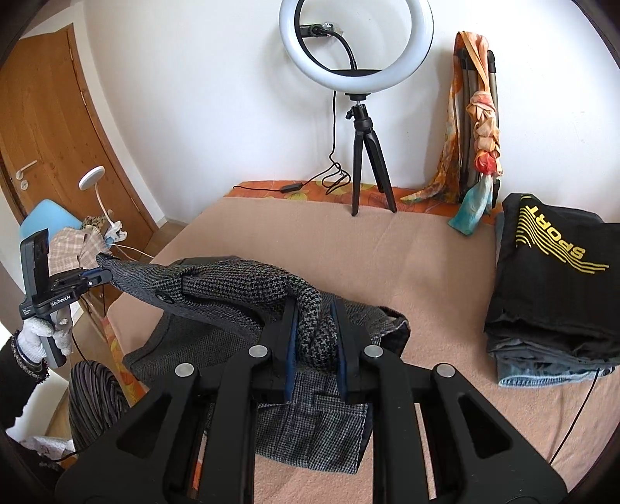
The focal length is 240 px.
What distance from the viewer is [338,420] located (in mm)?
197

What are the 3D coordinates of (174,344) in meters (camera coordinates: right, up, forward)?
(-0.198, -0.140, 0.285)

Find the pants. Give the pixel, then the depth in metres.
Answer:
[310,427], 0.197 metres

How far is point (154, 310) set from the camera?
417mm

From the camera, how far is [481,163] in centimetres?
26.4

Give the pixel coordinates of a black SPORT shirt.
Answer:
(554, 264)

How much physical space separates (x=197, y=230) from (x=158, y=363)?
0.409 m

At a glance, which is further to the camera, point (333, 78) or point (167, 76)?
point (167, 76)

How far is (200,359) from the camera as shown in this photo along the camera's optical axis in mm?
252

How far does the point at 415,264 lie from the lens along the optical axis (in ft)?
1.098

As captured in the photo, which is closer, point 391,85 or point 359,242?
point 391,85

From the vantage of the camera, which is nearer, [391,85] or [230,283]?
[230,283]

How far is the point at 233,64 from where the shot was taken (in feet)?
1.496

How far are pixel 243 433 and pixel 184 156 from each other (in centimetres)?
106.3

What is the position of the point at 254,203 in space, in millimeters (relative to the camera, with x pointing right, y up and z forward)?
(-151, 113, 612)

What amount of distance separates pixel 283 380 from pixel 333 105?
1.644 feet

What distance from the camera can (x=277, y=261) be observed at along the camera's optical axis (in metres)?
0.425

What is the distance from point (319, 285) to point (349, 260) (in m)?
0.063

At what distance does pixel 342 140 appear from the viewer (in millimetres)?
491

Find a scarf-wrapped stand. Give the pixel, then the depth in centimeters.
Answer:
(481,128), 23.4 centimeters
